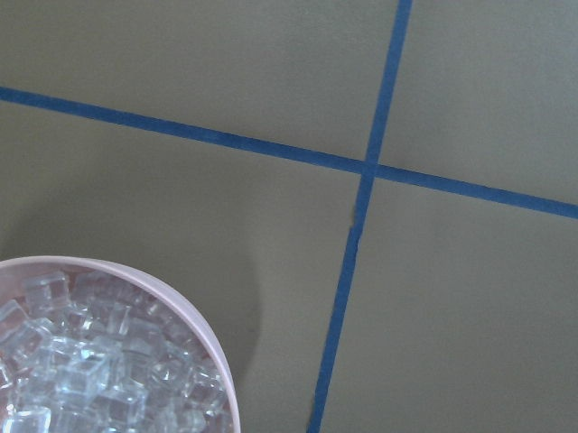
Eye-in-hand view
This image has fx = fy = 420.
| camera range to the point at (35, 374) | 266 mm |
| direct distance the point at (533, 403)–the point at (343, 301) | 170 mm |
| front-most of the point at (105, 346), the point at (19, 72) | The point at (105, 346) |
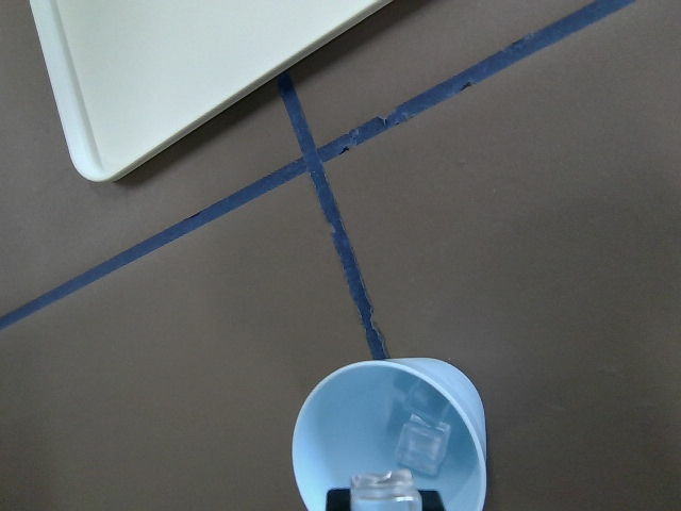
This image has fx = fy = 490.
| camera range to the point at (636, 73) | 233 mm |
| direct distance the point at (33, 300)–the point at (361, 39) | 320 mm |
| front-most of the point at (625, 258), the point at (140, 251) | The point at (625, 258) |
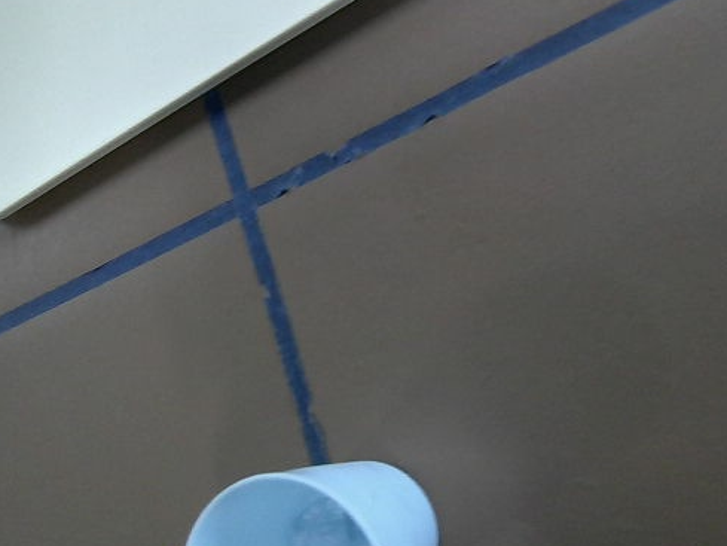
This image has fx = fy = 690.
| camera range to the point at (82, 390) | 360 mm |
| direct distance the point at (150, 360)–the point at (82, 390) | 47 mm |
